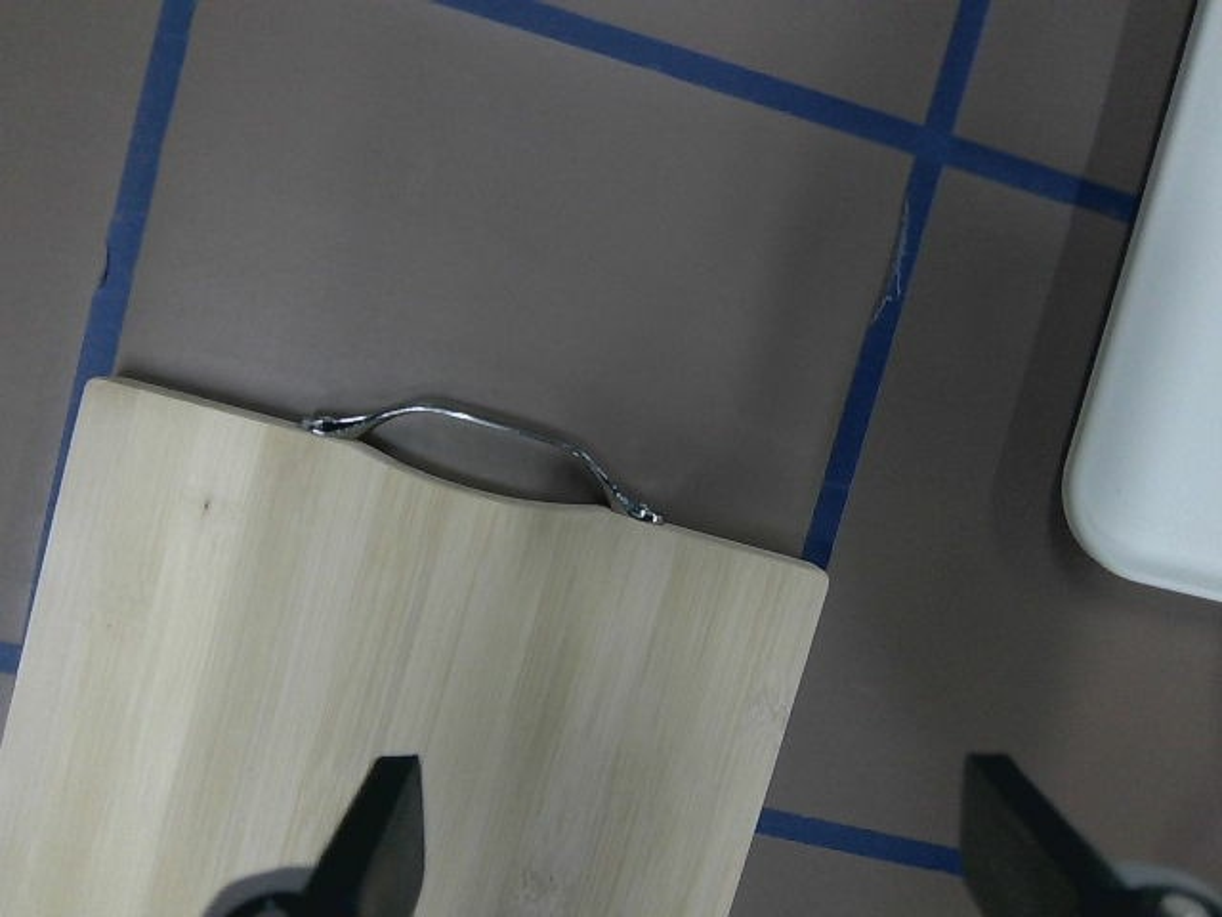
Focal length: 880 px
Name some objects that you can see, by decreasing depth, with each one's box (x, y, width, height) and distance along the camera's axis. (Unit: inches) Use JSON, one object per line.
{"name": "white plastic tray", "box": [1064, 2, 158, 598], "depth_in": 12.1}
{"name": "wooden cutting board", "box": [0, 380, 827, 537], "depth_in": 10.8}

